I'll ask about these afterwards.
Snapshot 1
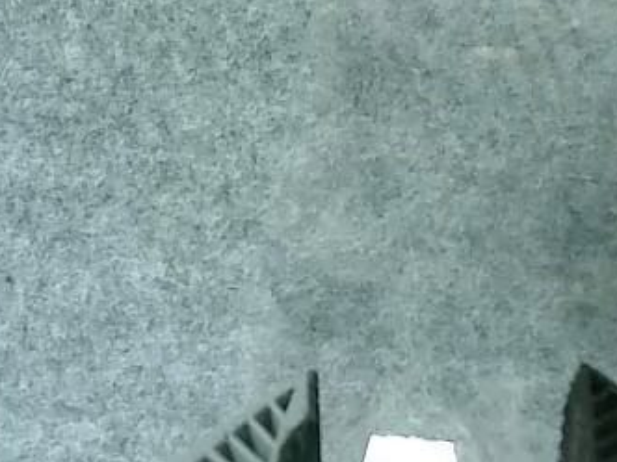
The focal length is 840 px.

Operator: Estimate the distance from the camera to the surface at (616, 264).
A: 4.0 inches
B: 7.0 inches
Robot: B
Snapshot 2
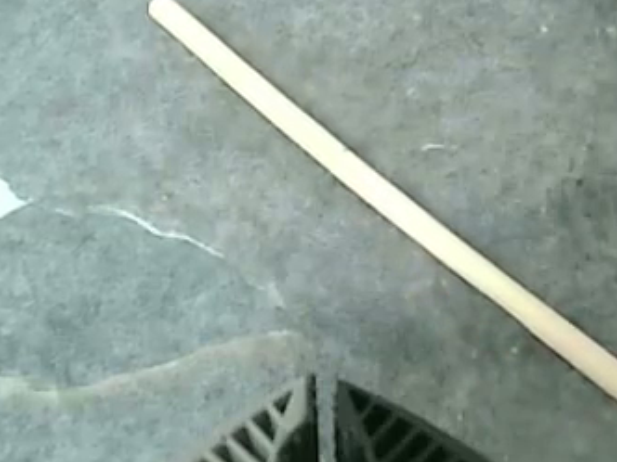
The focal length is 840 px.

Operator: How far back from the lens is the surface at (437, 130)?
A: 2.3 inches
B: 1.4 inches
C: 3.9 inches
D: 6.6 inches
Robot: D
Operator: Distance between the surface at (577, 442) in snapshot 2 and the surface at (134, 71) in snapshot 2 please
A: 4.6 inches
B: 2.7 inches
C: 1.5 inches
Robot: A
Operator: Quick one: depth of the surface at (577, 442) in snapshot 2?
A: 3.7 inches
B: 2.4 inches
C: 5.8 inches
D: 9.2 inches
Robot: C
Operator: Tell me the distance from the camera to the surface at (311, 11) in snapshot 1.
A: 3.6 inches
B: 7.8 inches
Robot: B
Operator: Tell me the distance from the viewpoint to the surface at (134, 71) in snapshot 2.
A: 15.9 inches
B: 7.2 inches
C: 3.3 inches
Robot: B
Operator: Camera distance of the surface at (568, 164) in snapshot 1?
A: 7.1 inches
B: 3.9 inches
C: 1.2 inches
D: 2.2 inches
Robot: A
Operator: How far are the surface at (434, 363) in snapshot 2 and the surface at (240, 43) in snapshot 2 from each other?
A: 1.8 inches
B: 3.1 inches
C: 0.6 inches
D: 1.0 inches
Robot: B
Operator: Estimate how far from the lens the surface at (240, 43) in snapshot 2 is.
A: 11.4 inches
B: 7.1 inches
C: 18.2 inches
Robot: B
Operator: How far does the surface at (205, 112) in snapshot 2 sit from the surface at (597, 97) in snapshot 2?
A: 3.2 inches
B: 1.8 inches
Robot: A
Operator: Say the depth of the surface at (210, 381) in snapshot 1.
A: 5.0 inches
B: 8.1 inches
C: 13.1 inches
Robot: B
